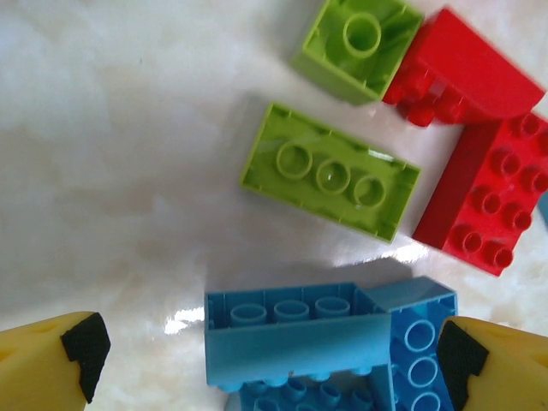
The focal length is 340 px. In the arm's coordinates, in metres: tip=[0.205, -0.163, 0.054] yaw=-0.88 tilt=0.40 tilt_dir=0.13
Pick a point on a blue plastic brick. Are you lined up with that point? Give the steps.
Blue plastic brick: at (276, 334)
Where the gripper would land: (247, 279)
Error right in the picture ~ 0.007 m
Error up in the picture ~ -0.011 m
Picture right, in the arm's axes = (cos(yaw), sin(yaw)) = (cos(-0.88), sin(-0.88)) = (0.637, -0.771)
Picture up, in the arm's axes = (-sin(yaw), cos(yaw)) = (0.771, 0.637)
Move = error right * picture right + error up * picture up = 0.007 * (0.637, -0.771) + (-0.011) * (0.771, 0.637) = (-0.004, -0.012) m
Target = tip + move = (0.205, -0.163) + (-0.004, -0.012) = (0.201, -0.175) m
Distance to move = sqrt((-0.004)**2 + (-0.012)**2) = 0.013 m
Lined up (within 0.02 m)? 0.013 < 0.02, so yes
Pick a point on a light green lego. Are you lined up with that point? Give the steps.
Light green lego: at (305, 164)
Where the gripper would land: (247, 279)
Error right in the picture ~ 0.020 m
Error up in the picture ~ 0.047 m
Picture right, in the arm's axes = (cos(yaw), sin(yaw)) = (cos(-0.88), sin(-0.88)) = (0.637, -0.771)
Picture up, in the arm's axes = (-sin(yaw), cos(yaw)) = (0.771, 0.637)
Move = error right * picture right + error up * picture up = 0.020 * (0.637, -0.771) + 0.047 * (0.771, 0.637) = (0.049, 0.015) m
Target = tip + move = (0.205, -0.163) + (0.049, 0.015) = (0.254, -0.148) m
Distance to move = sqrt(0.049**2 + 0.015**2) = 0.051 m
Lined up (within 0.02 m)? 0.051 >= 0.02, so no
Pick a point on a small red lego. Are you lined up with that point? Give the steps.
Small red lego: at (454, 79)
Where the gripper would land: (247, 279)
Error right in the picture ~ 0.063 m
Error up in the picture ~ 0.074 m
Picture right, in the arm's axes = (cos(yaw), sin(yaw)) = (cos(-0.88), sin(-0.88)) = (0.637, -0.771)
Picture up, in the arm's axes = (-sin(yaw), cos(yaw)) = (0.771, 0.637)
Move = error right * picture right + error up * picture up = 0.063 * (0.637, -0.771) + 0.074 * (0.771, 0.637) = (0.097, -0.001) m
Target = tip + move = (0.205, -0.163) + (0.097, -0.001) = (0.302, -0.164) m
Distance to move = sqrt(0.097**2 + (-0.001)**2) = 0.097 m
Lined up (within 0.02 m)? 0.097 >= 0.02, so no
